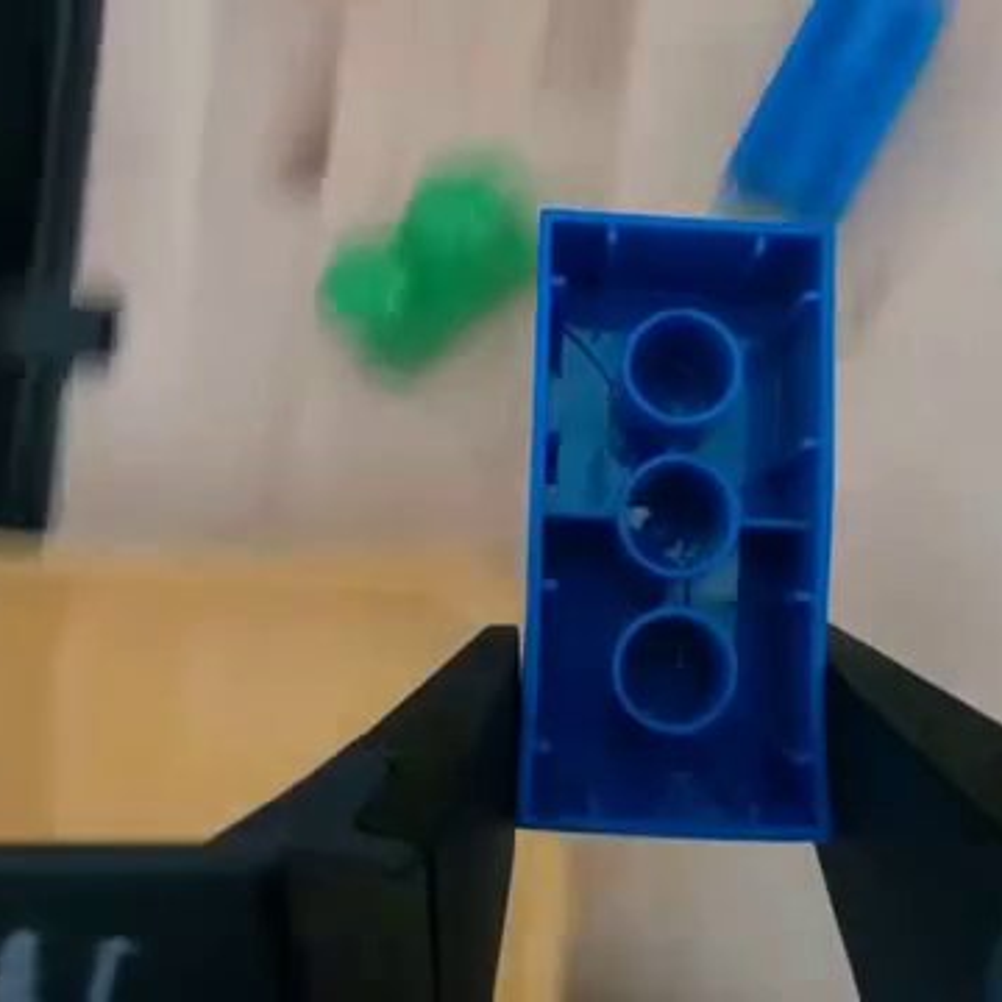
**Question:** What gripper opening do I need for the blue brick at (677,516) (centimeters)? Just the number.
**Answer:** 3.0

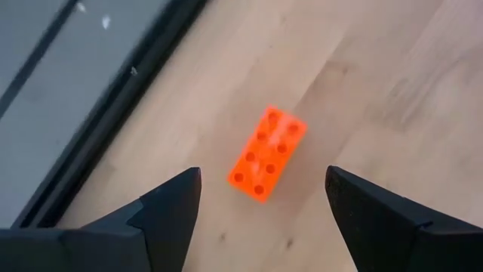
**Question:** What gripper opening do I need for the orange block at (268,153) (centimeters)? Just the number.
**Answer:** 3.0

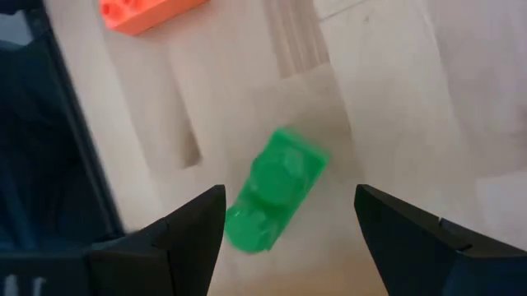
**Question:** What gripper opening do I need for the green block at (276,191) (centimeters)? Just the number.
**Answer:** 2.8

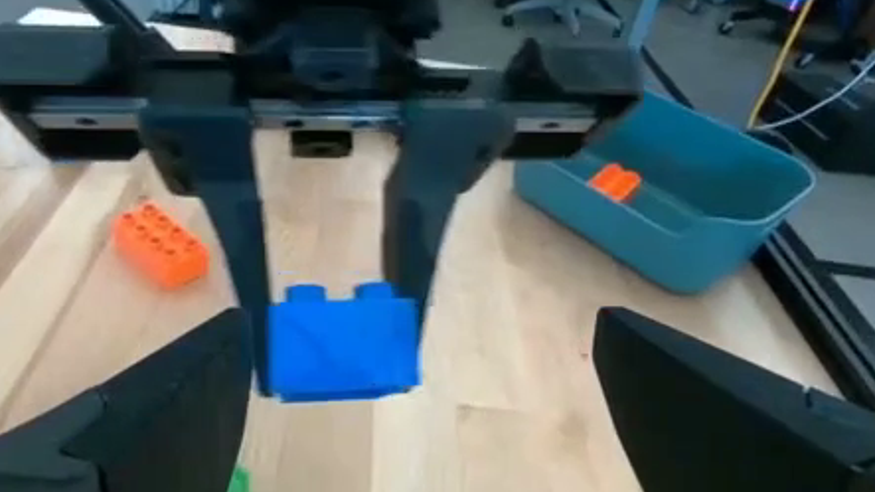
**Question:** What gripper opening do I need for the brick at (342,344) (centimeters)? Just the number.
**Answer:** 2.4

